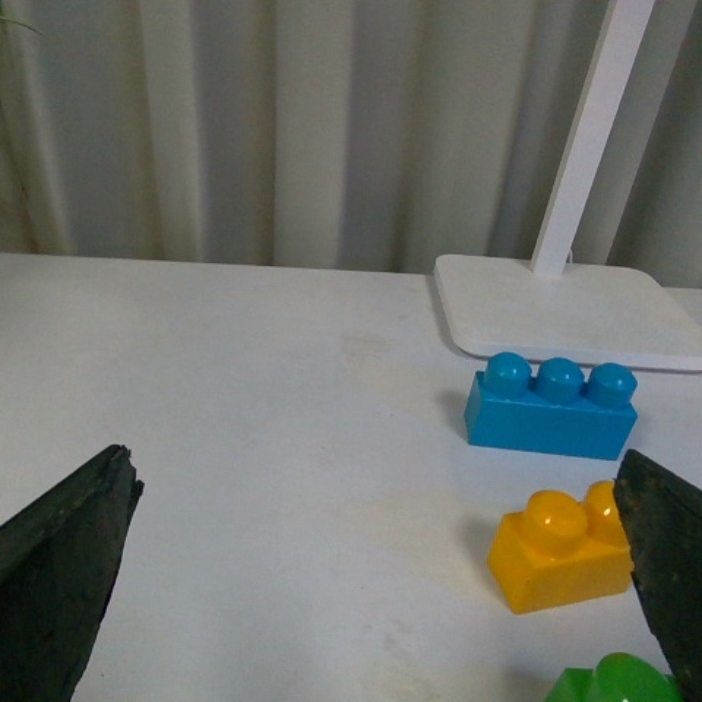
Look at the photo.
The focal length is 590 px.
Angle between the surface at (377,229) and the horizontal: 90°
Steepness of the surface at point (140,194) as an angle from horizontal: 89°
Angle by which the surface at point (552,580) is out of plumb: 2°
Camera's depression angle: 32°
